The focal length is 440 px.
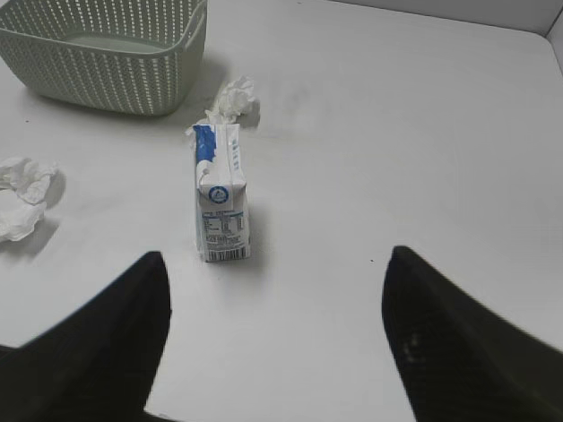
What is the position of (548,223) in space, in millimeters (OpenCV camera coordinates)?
(241, 11, 400)

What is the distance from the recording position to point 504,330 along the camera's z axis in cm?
8.1

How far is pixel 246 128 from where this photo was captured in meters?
0.464

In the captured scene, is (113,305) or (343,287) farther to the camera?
(343,287)

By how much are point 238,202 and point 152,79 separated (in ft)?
0.619

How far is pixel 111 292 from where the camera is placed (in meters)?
0.096

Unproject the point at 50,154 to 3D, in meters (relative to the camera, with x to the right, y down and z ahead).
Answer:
(-0.225, -0.055, 0.432)

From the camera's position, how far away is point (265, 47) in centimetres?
55.8

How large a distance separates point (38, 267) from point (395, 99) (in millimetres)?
396

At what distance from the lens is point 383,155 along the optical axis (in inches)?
17.59

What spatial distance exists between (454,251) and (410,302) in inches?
11.84

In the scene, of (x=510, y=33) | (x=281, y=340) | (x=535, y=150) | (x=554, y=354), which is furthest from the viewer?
(x=510, y=33)

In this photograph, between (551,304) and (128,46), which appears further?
(128,46)

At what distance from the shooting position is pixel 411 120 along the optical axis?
0.482 meters

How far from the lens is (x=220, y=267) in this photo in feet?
1.181

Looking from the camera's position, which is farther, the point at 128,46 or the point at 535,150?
the point at 128,46

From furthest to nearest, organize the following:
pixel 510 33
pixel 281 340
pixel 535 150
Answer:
1. pixel 510 33
2. pixel 535 150
3. pixel 281 340

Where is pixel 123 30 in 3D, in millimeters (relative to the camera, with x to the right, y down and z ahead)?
(-198, -227, 548)

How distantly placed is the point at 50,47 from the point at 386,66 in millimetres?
370

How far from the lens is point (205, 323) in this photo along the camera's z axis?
1.085 feet

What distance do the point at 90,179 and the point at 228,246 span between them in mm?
165

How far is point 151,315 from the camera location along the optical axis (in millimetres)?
105

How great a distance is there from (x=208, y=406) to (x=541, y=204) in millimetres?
341
